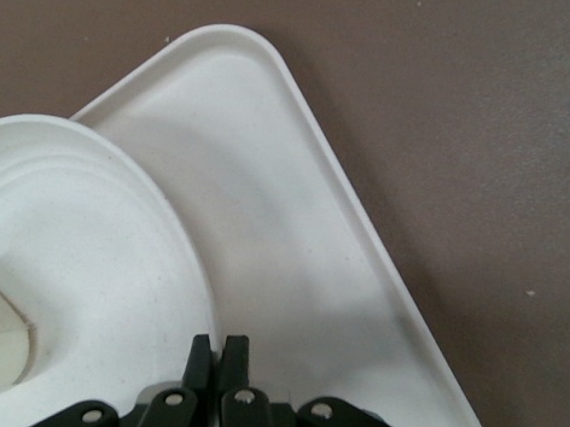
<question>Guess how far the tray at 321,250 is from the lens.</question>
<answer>17.5 cm.</answer>
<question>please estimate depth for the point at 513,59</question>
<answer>15.9 cm.</answer>
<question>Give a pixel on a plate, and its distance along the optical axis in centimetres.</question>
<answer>93,239, 19.6 cm</answer>
